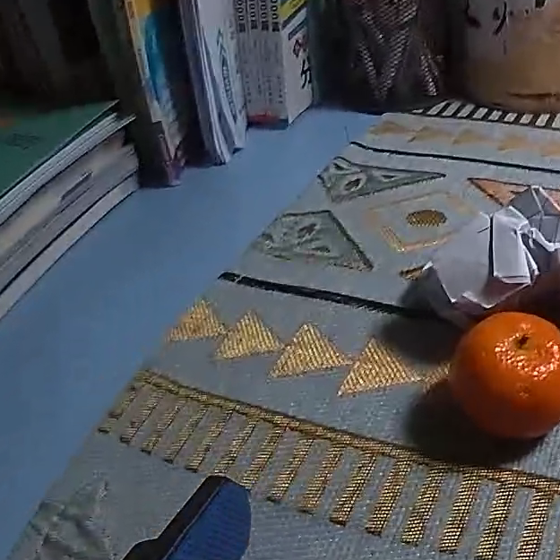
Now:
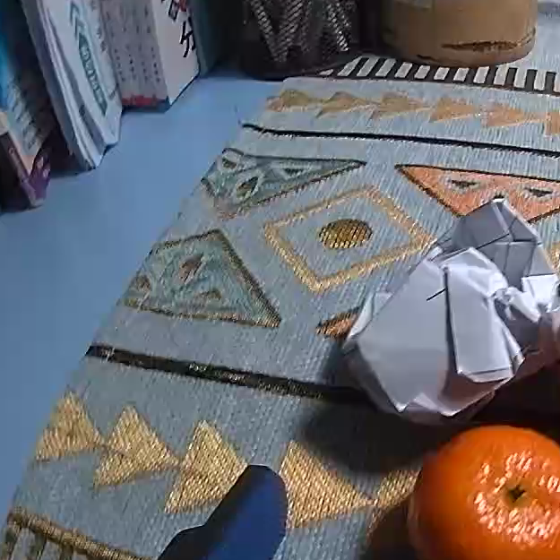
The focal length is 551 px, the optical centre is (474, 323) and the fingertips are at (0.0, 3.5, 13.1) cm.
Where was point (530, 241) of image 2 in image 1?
[556, 214]
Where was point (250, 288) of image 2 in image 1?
[351, 246]
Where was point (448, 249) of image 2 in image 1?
[496, 211]
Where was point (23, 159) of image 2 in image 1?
[169, 145]
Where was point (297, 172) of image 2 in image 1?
[392, 177]
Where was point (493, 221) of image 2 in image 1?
[531, 200]
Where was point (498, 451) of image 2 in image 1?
[514, 321]
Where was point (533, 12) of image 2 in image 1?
out of view
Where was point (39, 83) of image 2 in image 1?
[186, 89]
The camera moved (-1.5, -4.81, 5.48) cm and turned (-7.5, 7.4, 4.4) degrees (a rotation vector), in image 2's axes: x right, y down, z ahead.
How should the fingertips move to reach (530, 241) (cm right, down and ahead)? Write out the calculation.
Match in image 1: (556, 214)
Lens distortion: small
Without the rotation = (556, 214) rotated by (7.5, -7.4, -4.4) degrees = (474, 135)
Shift in y = 135 - 241 = -106 px
Pixels from centre = 135 - 323 = -188 px
Depth = (focal length * move down - pixels from centre * move ahead) / shift = (551 * (-4.81) - (-188) * 5.48) / (-106) = (-2650.31 - (-1030.24)) / (-106) = -1620.07 / (-106) = 15.3 cm
Right of the camera = (x - centre x) * depth / focal length = (530 - 474) * 15.3 / 551 = 1.6 cm
Down from the camera = (y - centre y) * depth / focal length = (241 - 323) * 15.3 / 551 = -2.3 cm
From the fingertips = (right, down, depth) - fingertips = (1.6, -2.3, 15.3) - (0.0, 3.5, 13.1) = (1.6, -5.8, 2.2) cm
Would the fingertips close on that exact spot? no
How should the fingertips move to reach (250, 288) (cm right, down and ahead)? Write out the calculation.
Match in image 1: (351, 246)
Lens distortion: large, but it mostly cancels out here
Without the rotation = (351, 246) rotated by (7.5, -7.4, -4.4) degrees = (260, 179)
Shift in y = 179 - 288 = -109 px
Pixels from centre = 179 - 323 = -144 px
Depth = (focal length * move down - pixels from centre * move ahead) / shift = (551 * (-4.81) - (-144) * 5.48) / (-109) = (-2650.31 - (-789.12)) / (-109) = -1861.19 / (-109) = 17.1 cm
Right of the camera ≈ -7.4 cm
Down from the camera ≈ -1.2 cm
From the fingertips = (right, down, depth) - fingertips = (-7.4, -1.2, 17.1) - (0.0, 3.5, 13.1) = (-7.4, -4.7, 4.0) cm
Would the fingertips close on that exact spot? no
